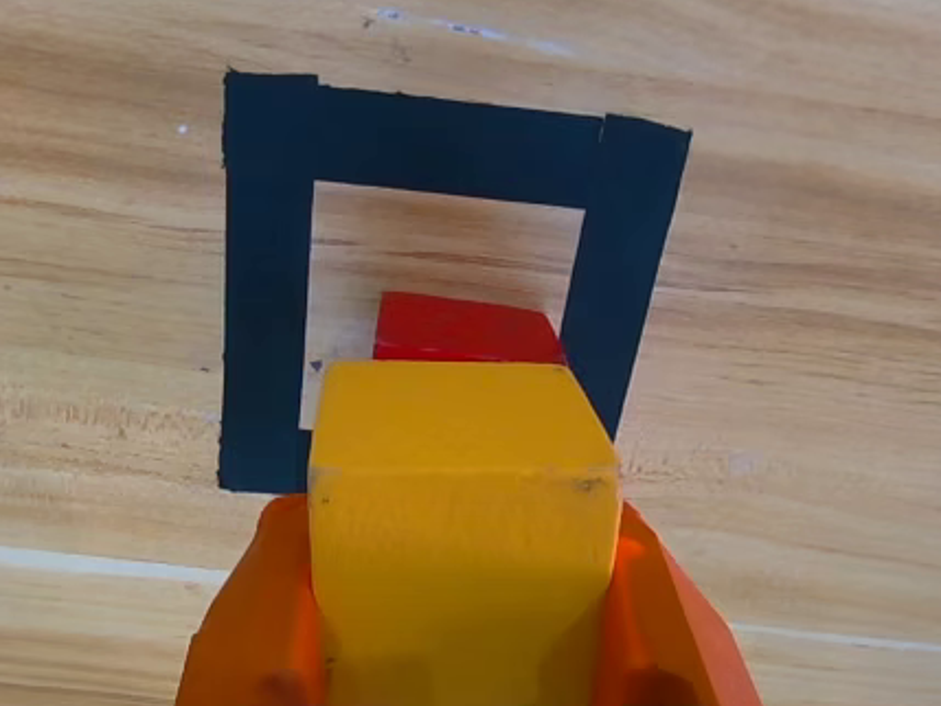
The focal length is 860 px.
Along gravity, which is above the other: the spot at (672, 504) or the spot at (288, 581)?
The spot at (288, 581)

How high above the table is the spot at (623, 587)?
Roughly 10.5 cm

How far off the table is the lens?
Roughly 20.3 cm

